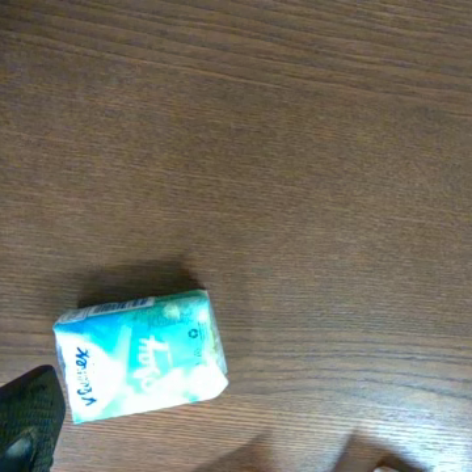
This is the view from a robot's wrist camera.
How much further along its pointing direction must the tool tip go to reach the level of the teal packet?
Looks like 8.6 centimetres.
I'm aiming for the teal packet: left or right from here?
Left.
